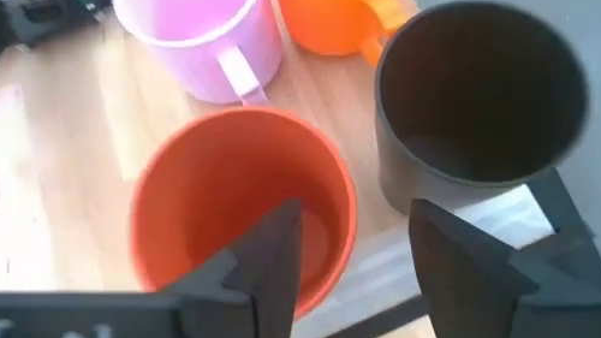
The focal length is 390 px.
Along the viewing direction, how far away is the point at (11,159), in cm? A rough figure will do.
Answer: I'd say 47 centimetres.
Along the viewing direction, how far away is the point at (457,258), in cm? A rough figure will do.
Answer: I'd say 8 centimetres.
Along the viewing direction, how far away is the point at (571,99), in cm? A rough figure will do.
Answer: I'd say 14 centimetres.
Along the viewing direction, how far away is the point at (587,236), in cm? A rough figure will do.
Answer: I'd say 21 centimetres.
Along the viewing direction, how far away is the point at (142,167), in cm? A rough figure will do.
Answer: I'd say 45 centimetres.
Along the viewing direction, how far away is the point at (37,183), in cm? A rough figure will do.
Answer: I'd say 46 centimetres.
